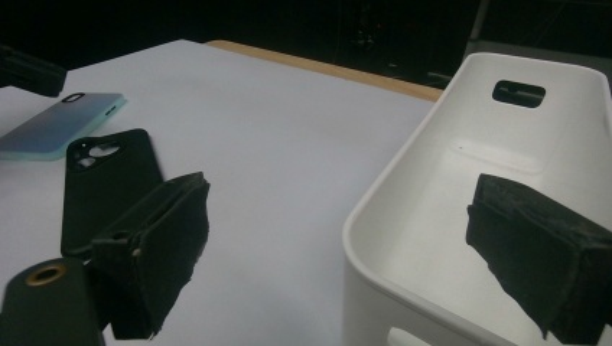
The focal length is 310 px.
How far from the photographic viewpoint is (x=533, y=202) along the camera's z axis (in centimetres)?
7.5

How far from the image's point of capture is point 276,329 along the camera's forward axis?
18.3 cm

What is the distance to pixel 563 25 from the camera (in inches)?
57.28

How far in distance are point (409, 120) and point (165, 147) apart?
0.28 metres

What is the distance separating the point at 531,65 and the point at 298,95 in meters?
0.27

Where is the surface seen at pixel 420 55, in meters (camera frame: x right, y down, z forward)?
(0.625, -0.635, 1.696)

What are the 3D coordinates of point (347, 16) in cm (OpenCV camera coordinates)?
(20.3, -76.0, 152.2)

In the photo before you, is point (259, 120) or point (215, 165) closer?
point (215, 165)

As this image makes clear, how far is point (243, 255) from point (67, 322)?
0.594ft

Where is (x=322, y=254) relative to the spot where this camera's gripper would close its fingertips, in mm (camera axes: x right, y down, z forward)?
(3, 53, 113)

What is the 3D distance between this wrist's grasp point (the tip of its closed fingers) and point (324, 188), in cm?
17.0

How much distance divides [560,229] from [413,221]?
0.621 feet

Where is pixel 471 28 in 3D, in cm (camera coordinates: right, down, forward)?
(80.0, -69.7, 150.3)

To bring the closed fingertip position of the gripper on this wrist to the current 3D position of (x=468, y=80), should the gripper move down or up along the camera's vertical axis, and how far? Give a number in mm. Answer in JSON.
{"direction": "up", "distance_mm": 91}

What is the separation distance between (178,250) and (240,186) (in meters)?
0.21

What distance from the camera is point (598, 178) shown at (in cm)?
20.5

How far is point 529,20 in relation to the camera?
148.0 centimetres

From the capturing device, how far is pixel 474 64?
0.28m

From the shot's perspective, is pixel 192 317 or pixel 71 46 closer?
pixel 192 317

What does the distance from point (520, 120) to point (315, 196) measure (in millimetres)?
208

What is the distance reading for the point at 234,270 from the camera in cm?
21.5

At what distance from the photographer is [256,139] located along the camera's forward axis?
13.71 inches

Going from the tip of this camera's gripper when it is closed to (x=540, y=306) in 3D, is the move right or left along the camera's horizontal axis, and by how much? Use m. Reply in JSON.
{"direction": "right", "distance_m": 0.044}

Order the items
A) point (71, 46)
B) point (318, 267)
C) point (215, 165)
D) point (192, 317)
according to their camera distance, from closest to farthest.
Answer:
point (192, 317)
point (318, 267)
point (215, 165)
point (71, 46)

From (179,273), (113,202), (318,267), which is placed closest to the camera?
(179,273)

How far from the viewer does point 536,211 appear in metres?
0.07

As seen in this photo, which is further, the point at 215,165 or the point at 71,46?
the point at 71,46
